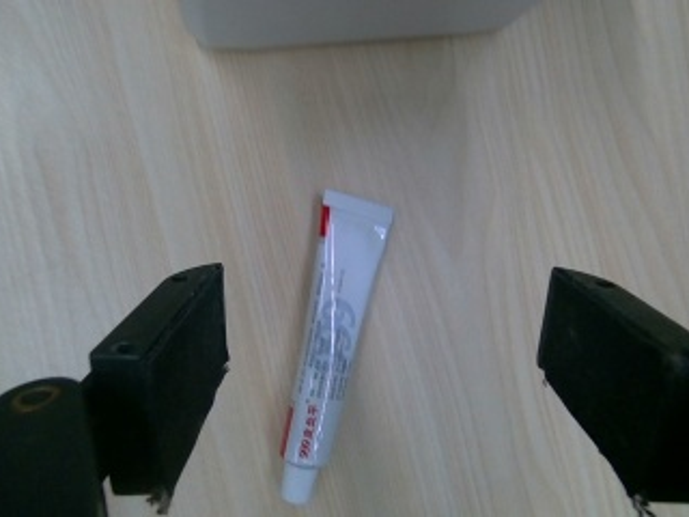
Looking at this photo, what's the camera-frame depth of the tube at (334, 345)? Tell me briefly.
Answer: 20.0 cm from the camera.
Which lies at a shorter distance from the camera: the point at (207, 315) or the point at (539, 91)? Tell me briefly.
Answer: The point at (207, 315) is nearer the lens.
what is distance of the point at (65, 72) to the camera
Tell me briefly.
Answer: About 18.9 cm.
